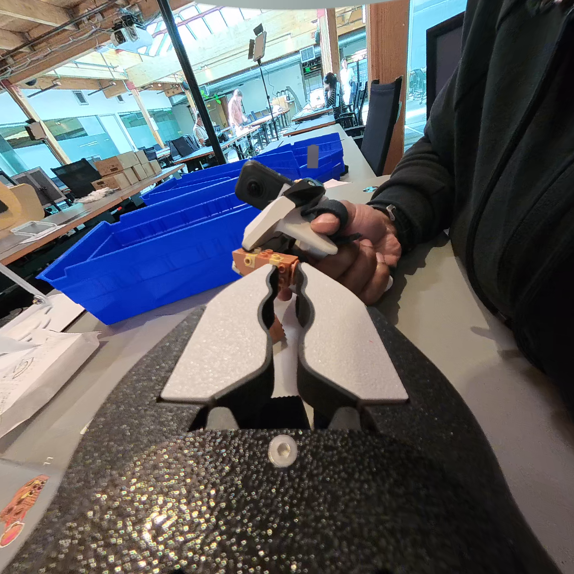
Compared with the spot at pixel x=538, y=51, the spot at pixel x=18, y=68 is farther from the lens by 443 centimeters.
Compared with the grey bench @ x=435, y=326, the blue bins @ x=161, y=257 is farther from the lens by 9 centimeters.
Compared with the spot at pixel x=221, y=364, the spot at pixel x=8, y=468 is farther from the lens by 11 centimeters.
